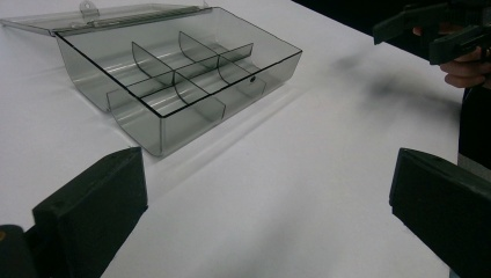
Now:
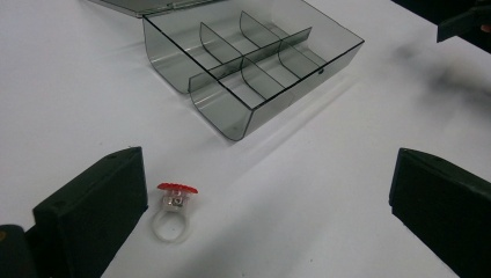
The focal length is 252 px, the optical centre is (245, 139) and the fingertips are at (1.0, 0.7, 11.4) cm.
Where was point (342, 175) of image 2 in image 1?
[282, 185]
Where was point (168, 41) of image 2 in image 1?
[84, 58]
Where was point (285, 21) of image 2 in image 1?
[229, 41]
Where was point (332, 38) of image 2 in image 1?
[273, 52]
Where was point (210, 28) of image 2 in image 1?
[141, 47]
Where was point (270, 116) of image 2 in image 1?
[203, 129]
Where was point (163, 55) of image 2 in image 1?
[88, 74]
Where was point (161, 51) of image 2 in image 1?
[83, 70]
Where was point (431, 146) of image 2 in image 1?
[375, 150]
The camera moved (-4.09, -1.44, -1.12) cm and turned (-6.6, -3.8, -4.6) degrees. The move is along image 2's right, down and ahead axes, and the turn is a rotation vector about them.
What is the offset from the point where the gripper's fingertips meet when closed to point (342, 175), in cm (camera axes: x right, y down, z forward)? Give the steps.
In image 1: (282, 185)
Lens distortion: small
Without the rotation = (282, 185) rotated by (6.6, 3.8, 4.6) degrees = (296, 159)
Shift in x = 296 - 342 = -46 px
Pixels from centre = 296 - 245 = 51 px
Depth = (focal length × move right - pixels from centre × move ahead) / shift = (252 × (-4.09) - 51 × (-1.12)) / (-46) = (-1030.68 - (-57.12)) / (-46) = -973.56 / (-46) = 21.2 cm
Right of the camera = (x - centre x) × depth / focal length = (342 - 245) × 21.2 / 252 = 8.2 cm
Down from the camera = (y - centre y) × depth / focal length = (175 - 139) × 21.2 / 252 = 3.0 cm
Offset = (right, down, depth) - fingertips = (8.2, 3.0, 21.2) - (1.0, 0.7, 11.4) = (7.2, 2.3, 9.8) cm
Is that point where the fingertips would close? no
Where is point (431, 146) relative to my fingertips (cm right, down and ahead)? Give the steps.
In image 1: (375, 150)
Lens distortion: small
Without the rotation = (375, 150) rotated by (6.6, 3.8, 4.6) degrees = (397, 132)
Shift in x = 397 - 431 = -34 px
Pixels from centre = 397 - 245 = 152 px
Depth = (focal length × move right - pixels from centre × move ahead) / shift = (252 × (-4.09) - 152 × (-1.12)) / (-34) = (-1030.68 - (-170.24)) / (-34) = -860.44 / (-34) = 25.3 cm
Right of the camera = (x - centre x) × depth / focal length = (431 - 245) × 25.3 / 252 = 18.7 cm
Down from the camera = (y - centre y) × depth / focal length = (146 - 139) × 25.3 / 252 = 0.7 cm
Offset = (right, down, depth) - fingertips = (18.7, 0.7, 25.3) - (1.0, 0.7, 11.4) = (17.7, 0.0, 13.9) cm
Is that point where the fingertips would close? no
